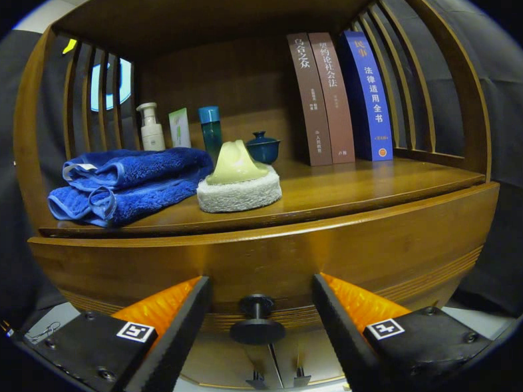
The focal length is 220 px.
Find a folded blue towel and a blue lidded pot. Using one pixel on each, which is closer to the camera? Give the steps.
Folded blue towel: pixel (130, 184), depth ≈ 17.8 cm
Blue lidded pot: pixel (263, 147), depth ≈ 35.4 cm
Compare the depths: 17.8 < 35.4
Closer: folded blue towel
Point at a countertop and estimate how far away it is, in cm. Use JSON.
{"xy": [362, 190], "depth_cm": 16.9}
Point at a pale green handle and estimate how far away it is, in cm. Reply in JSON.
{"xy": [236, 166], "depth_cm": 17.3}
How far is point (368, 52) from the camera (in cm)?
24.9
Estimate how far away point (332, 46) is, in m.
0.265
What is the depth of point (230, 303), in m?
0.137
